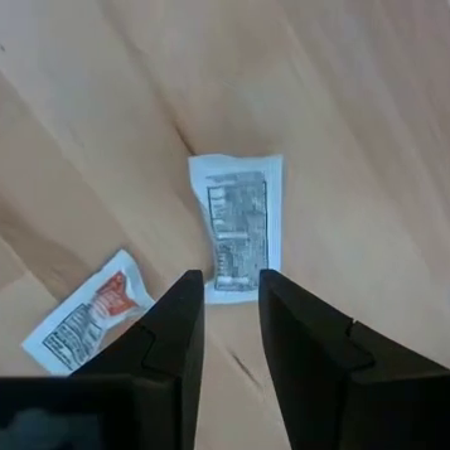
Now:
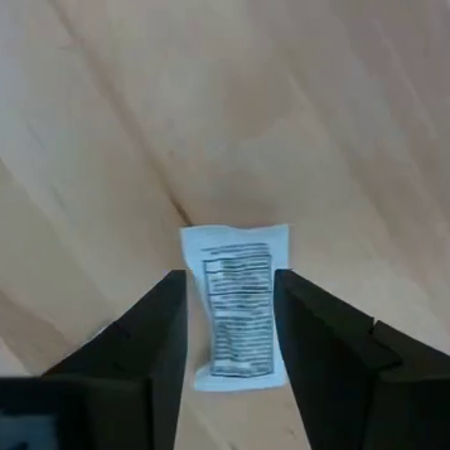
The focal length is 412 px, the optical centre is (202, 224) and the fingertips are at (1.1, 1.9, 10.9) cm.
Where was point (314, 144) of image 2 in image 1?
[305, 81]
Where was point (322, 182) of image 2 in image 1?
[311, 115]
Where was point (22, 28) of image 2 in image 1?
out of view
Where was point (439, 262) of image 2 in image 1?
[411, 187]
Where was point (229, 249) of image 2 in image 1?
[230, 177]
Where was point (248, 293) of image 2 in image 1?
[247, 216]
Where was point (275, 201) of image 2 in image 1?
[270, 132]
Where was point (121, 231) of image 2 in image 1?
[132, 160]
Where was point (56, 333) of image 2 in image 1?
[74, 258]
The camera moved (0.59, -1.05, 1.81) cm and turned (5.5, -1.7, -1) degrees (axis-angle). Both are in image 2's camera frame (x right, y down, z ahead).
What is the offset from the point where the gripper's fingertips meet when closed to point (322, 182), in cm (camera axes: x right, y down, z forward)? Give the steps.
Same point in image 1: (311, 115)
Lens distortion: small
With the camera's turn undone = (311, 115) rotated by (-5.5, 1.7, 1) degrees = (323, 158)
Disparity in y = 158 - 182 = -24 px
Pixels from centre = 158 - 224 = -66 px
Depth = (focal length · move down - pixels from centre · move ahead) / disparity = (412 · (-1.05) - (-66) · 1.81) / (-24) = (-432.6 - (-119.46)) / (-24) = -313.14 / (-24) = 13.0 cm
Right of the camera = (x - centre x) · depth / focal length = (322 - 202) · 13.0 / 412 = 3.8 cm
Down from the camera = (y - centre y) · depth / focal length = (182 - 224) · 13.0 / 412 = -1.3 cm
From the fingertips = (right, down, depth) - fingertips = (3.8, -1.3, 13.0) - (1.1, 1.9, 10.9) = (2.7, -3.2, 2.1) cm
Between the fingers? no
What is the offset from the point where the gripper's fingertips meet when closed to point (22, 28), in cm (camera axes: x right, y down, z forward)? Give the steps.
Same point in image 1: out of view, so can't triangulate
Depth by eye ≈ 12.1 cm
Right of the camera = (x - centre x) · depth / focal length = (22 - 202) · 12.1 / 412 = -5.3 cm
Down from the camera = (y - centre y) · depth / focal length = (28 - 224) · 12.1 / 412 = -5.8 cm
From the fingertips = (right, down, depth) - fingertips = (-5.3, -5.8, 12.1) - (1.1, 1.9, 10.9) = (-6.4, -7.7, 1.2) cm
Between the fingers? no
